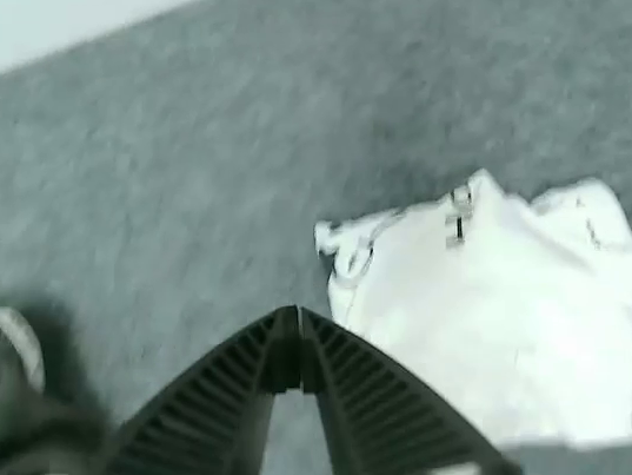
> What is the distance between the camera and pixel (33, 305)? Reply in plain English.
About 30.5 centimetres from the camera.
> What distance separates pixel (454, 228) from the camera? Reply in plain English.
The camera is 27.9 centimetres from pixel (454, 228).
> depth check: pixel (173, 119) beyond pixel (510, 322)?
Yep
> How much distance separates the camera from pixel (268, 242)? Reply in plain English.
Around 29.5 centimetres.
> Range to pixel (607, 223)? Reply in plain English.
Depth: 28.2 centimetres.
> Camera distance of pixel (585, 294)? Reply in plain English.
Depth: 27.7 centimetres.
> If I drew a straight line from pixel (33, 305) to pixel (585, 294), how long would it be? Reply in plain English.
approx 30.0 centimetres
